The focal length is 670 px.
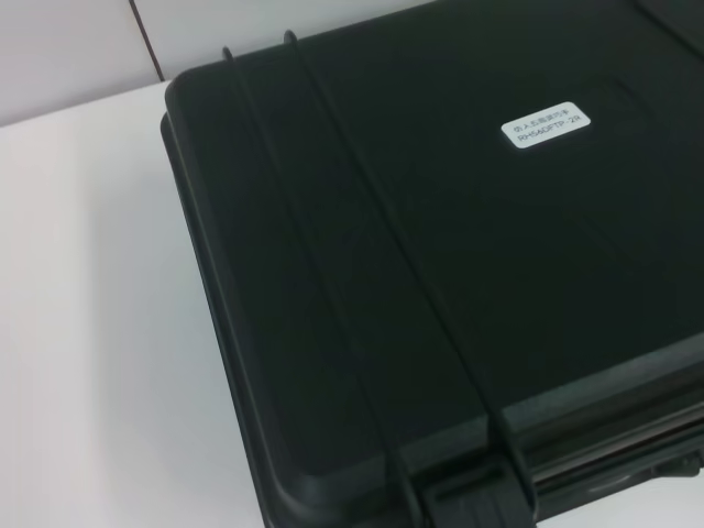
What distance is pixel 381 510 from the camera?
0.201m

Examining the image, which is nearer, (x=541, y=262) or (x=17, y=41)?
(x=541, y=262)

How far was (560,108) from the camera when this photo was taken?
0.278 m

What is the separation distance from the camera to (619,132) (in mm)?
265

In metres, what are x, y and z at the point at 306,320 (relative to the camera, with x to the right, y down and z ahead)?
(-0.015, 0.016, 0.227)

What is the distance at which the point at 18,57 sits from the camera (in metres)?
0.394

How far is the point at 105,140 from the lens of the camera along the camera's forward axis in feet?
1.333

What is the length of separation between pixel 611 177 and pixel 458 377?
0.102 metres

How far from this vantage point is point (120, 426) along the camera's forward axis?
352 mm

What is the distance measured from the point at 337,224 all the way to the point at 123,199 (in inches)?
7.27

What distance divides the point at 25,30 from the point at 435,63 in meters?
0.236

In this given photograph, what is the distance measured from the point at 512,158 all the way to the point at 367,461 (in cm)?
13.3

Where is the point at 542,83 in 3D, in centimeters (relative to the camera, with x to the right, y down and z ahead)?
(8.2, -8.1, 29.0)

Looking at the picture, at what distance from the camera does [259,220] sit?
10.16 inches

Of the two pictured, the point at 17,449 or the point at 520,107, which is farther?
the point at 17,449

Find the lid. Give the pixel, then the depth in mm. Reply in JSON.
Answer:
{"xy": [441, 242], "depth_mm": 240}

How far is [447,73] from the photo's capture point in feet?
0.995

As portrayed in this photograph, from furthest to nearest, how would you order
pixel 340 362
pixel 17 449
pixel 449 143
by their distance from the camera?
pixel 17 449, pixel 449 143, pixel 340 362
